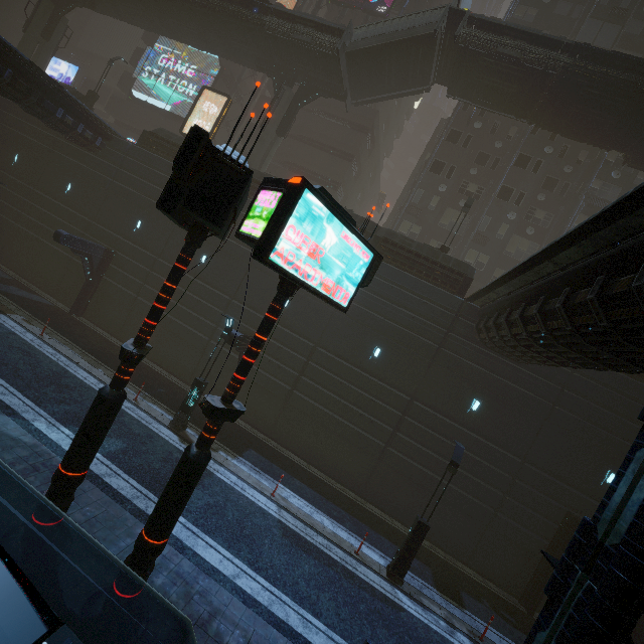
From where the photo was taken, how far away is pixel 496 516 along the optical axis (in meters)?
15.9

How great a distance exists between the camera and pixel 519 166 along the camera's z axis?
87.6ft

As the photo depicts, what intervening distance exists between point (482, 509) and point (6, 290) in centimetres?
2950

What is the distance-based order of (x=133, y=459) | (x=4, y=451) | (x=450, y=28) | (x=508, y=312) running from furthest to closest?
(x=450, y=28), (x=508, y=312), (x=133, y=459), (x=4, y=451)

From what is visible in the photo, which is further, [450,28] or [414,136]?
[414,136]

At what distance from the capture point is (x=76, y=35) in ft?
144

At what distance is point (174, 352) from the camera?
66.4 ft

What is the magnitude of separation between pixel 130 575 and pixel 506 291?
48.8 feet

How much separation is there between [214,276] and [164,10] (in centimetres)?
2331

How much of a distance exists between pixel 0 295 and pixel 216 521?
61.3ft

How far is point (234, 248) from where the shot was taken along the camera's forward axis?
65.2 ft

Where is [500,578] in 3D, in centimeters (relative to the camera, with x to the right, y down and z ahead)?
(876, 1256, 1580)

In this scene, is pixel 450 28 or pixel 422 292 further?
pixel 450 28

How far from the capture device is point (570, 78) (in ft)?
60.3

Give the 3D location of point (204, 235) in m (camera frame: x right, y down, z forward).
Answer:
(-2.56, -1.88, 7.04)

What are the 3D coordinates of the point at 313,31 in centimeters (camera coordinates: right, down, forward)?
(-56, -1895, 2102)

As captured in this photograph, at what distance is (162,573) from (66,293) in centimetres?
2128

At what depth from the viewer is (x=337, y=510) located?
14.9 m

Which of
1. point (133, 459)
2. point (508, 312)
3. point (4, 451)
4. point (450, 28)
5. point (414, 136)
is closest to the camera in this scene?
point (4, 451)

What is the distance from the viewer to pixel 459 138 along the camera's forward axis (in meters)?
27.8

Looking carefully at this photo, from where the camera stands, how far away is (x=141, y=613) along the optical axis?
6855 mm

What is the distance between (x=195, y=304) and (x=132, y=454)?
1036 centimetres

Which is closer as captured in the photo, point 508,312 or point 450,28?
point 508,312
